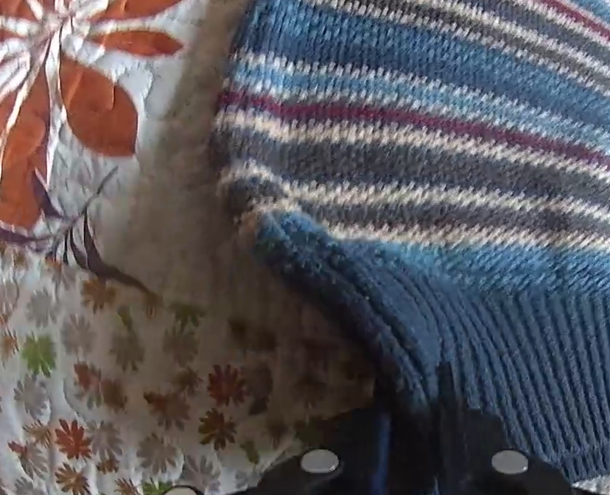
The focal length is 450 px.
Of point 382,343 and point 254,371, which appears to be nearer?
point 382,343

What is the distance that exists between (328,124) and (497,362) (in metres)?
0.11

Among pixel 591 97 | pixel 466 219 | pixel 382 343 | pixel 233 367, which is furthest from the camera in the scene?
pixel 591 97

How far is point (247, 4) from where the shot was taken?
18.6 centimetres

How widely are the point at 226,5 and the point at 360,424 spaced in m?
0.18

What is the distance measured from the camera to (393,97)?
0.592ft

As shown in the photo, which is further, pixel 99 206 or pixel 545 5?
pixel 545 5

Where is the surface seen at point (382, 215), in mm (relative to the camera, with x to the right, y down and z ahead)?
(29, -12, 169)

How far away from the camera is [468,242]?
173 mm

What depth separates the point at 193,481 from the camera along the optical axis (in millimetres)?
138

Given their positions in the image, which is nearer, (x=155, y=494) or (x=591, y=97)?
(x=155, y=494)

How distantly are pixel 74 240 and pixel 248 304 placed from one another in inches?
2.78

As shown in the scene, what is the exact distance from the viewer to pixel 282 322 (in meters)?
0.16

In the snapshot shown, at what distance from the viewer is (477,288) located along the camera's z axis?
0.17 metres

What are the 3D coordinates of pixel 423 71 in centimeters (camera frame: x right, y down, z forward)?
(5.0, -7.9, 18.6)

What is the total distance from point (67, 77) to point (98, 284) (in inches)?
3.53

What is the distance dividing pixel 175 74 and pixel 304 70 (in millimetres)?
54

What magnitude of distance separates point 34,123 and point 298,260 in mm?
128

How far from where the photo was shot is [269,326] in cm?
15.9

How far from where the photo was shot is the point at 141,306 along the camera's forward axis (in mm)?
153

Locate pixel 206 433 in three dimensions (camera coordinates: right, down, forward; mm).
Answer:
(-36, 62, 144)

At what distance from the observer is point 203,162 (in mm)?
167

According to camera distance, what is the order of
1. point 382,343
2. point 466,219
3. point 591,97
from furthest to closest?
point 591,97, point 466,219, point 382,343
